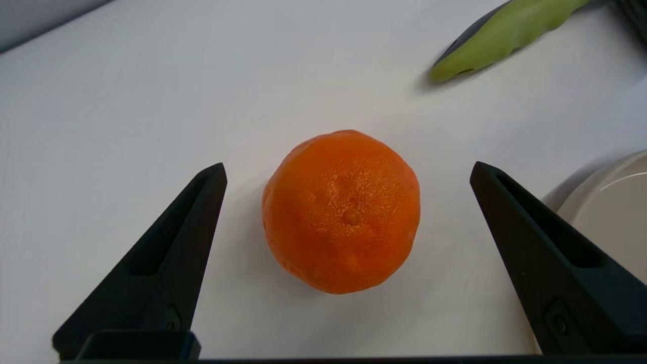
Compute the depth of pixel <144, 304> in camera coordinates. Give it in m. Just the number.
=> 0.066
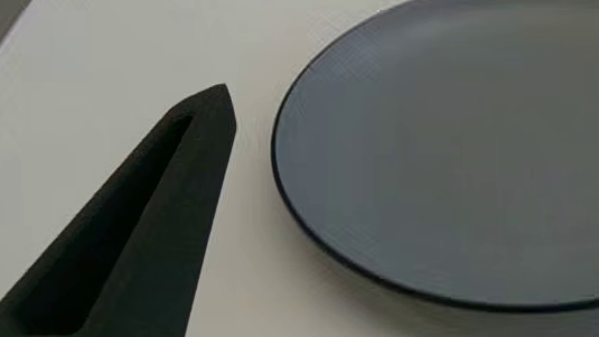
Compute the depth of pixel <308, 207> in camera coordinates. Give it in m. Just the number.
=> 0.295
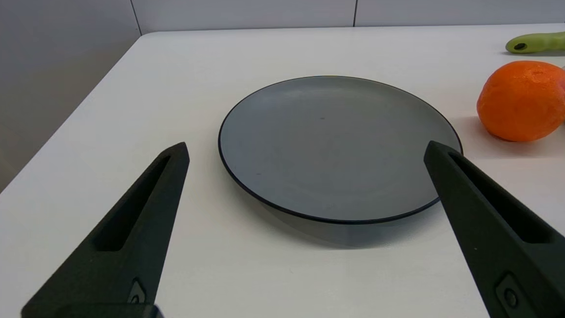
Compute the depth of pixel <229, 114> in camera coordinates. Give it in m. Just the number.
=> 0.322
